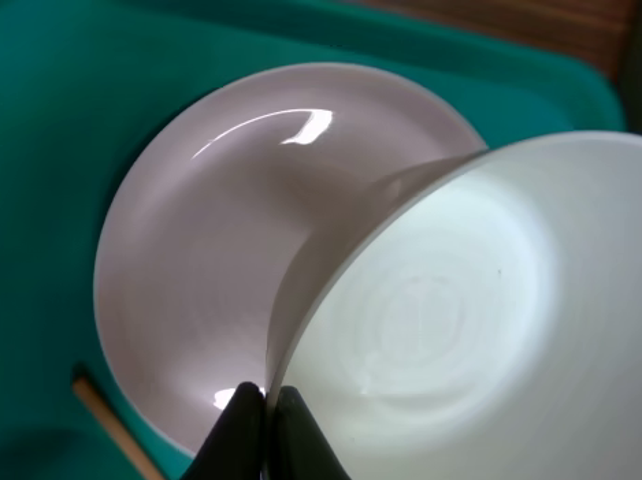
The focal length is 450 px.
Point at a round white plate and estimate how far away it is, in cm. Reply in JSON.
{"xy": [192, 260], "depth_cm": 19.3}
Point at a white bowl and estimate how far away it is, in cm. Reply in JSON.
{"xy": [486, 301], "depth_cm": 13.4}
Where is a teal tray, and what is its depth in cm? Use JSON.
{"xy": [8, 164], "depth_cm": 17.5}
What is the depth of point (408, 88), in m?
0.180
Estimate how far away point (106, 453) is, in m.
0.213
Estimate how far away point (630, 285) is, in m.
0.119
